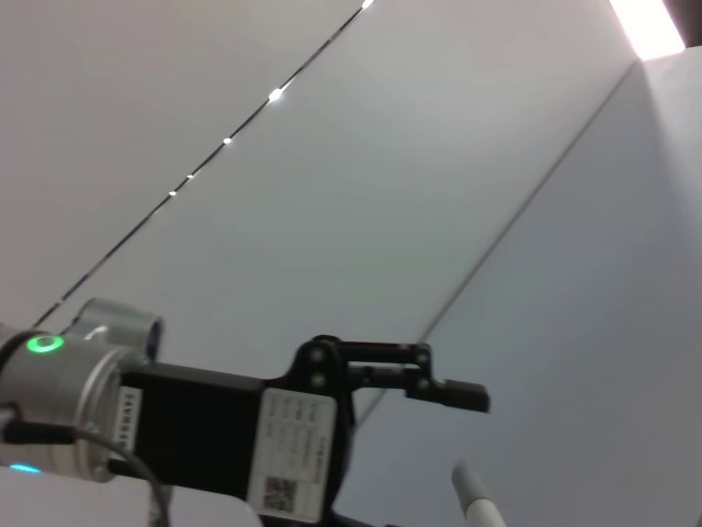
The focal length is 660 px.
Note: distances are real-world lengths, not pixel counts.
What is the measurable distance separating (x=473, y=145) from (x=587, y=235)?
8.07 inches

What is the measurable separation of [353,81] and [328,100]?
0.05 m

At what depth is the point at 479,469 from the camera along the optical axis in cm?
66.9

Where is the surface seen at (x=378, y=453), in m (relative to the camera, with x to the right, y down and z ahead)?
(0.024, 0.219, 0.773)

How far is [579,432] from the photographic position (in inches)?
24.81

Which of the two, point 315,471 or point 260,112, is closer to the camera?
point 315,471

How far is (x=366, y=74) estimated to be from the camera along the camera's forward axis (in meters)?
0.87

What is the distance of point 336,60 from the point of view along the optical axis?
848 mm

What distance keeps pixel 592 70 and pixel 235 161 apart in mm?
594

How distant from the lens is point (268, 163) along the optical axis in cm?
79.6

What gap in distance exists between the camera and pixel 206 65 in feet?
2.46

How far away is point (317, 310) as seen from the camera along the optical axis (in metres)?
0.82

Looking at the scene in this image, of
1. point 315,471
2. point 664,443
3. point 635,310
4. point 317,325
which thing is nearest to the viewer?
point 315,471

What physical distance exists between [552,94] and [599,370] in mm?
488

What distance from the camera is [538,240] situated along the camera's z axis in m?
0.89

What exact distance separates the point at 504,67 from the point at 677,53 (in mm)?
283

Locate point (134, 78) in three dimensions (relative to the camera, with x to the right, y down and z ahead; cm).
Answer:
(-23.3, -19.4, 69.6)

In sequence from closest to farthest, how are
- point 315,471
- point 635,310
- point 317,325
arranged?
point 315,471 → point 635,310 → point 317,325

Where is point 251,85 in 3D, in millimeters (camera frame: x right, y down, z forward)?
(-125, -211, 781)

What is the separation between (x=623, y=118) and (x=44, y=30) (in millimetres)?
769

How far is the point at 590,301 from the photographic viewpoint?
29.42 inches

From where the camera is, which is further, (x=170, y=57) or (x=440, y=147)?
(x=440, y=147)

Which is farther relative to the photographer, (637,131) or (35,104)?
(637,131)
